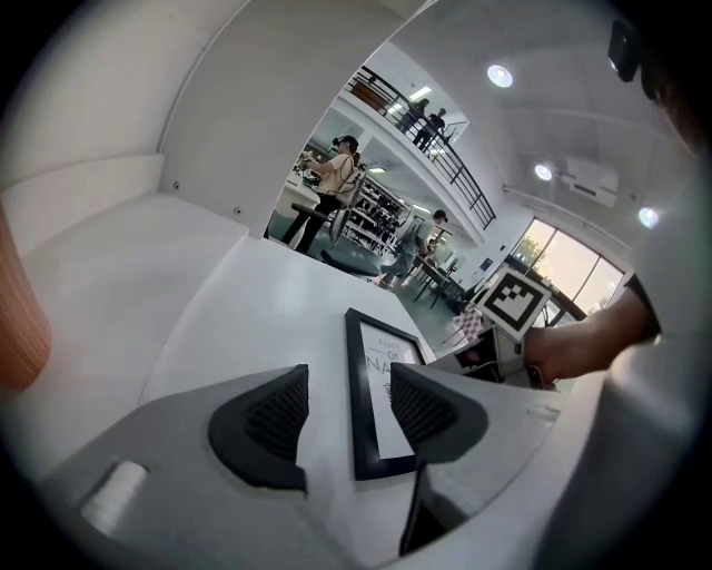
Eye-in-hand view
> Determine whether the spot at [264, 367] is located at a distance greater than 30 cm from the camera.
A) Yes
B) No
B
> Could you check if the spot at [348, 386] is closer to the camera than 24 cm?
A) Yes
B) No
A
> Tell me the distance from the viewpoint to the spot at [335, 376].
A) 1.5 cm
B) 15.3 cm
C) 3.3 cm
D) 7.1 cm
B
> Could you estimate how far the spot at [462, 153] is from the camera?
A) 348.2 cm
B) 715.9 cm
A
